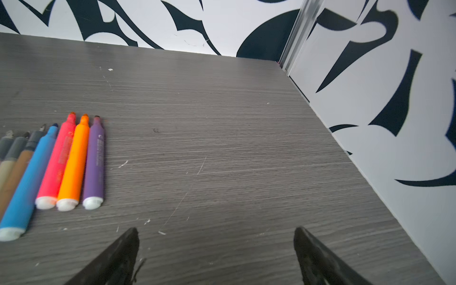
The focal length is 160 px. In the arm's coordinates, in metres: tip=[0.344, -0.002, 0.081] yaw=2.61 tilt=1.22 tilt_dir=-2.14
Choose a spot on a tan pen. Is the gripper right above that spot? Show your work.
Tan pen: pixel (38, 133)
Spot straight below the gripper: (211, 258)
Error right in the image ≈ -0.214 m
Error up in the image ≈ 0.108 m
Image right, in the arm's axes = (cos(yaw), sin(yaw)) = (cos(2.61), sin(2.61)) = (-0.862, 0.507)
Image up, in the arm's axes = (-sin(yaw), cos(yaw)) = (-0.507, -0.862)
Move = error right × image right + error up × image up = -0.214 × (-0.862, 0.507) + 0.108 × (-0.507, -0.862) = (0.130, -0.202) m
New position = tip + move = (0.344, -0.002) + (0.130, -0.202) = (0.474, -0.204) m
Length of the move = √(0.130² + (-0.202)²) = 0.240 m
Lined up (within 0.02 m)? 0.240 ≥ 0.02, so no
